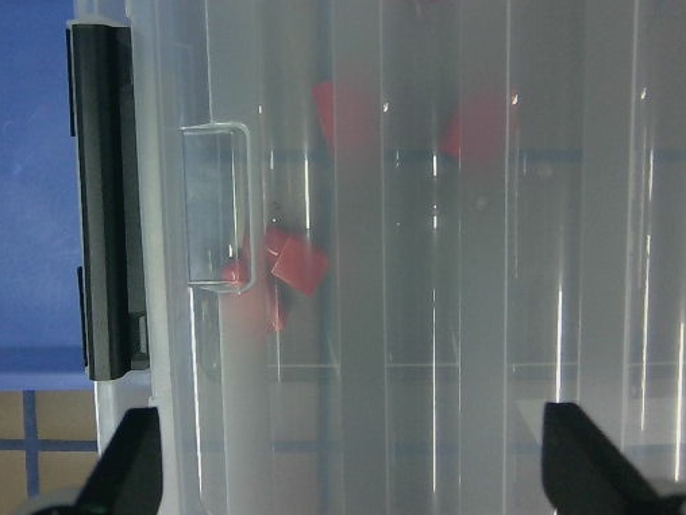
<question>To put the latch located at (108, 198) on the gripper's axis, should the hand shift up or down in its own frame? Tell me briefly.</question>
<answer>It's up in the gripper's frame.</answer>
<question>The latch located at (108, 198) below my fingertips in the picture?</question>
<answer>No.</answer>
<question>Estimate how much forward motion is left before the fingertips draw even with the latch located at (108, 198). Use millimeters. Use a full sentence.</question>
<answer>Ignoring sideways offset, the latch located at (108, 198) is ahead of the fingertips along the approach axis by 148 millimeters.</answer>
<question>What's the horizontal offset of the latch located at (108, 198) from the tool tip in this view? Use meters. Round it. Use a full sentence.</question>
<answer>The TCP must translate sideways to align with the latch located at (108, 198), by 0.11 meters to the left.</answer>
